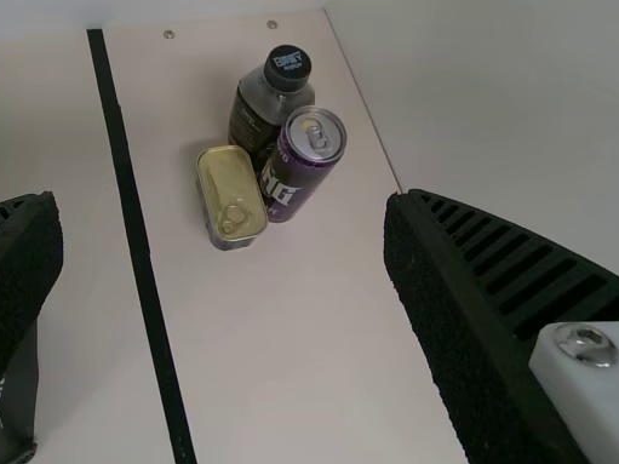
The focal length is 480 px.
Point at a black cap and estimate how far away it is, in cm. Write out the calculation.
Pixel: (287, 66)
Edge pixels: (266, 59), (308, 77)
Size in pixels = √((308 − 266)² + (77 − 59)²) = 46 px
Actual size ≈ 3.8 cm
Depth = focal length × actual size / size in pixels = 480 × 3.8 / 46 = 39.7 cm
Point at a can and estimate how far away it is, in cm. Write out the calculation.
Pixel: (311, 138)
Edge pixels: (274, 150), (323, 179)
Size in pixels = √((323 − 274)² + (179 − 150)²) = 57 px
Actual size ≈ 5.1 cm
Depth = focal length × actual size / size in pixels = 480 × 5.1 / 57 = 42.9 cm
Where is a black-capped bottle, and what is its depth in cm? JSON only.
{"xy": [274, 89], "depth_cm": 42.1}
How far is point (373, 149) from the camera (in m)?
0.59
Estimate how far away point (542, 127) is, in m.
0.38
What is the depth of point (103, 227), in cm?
48.5
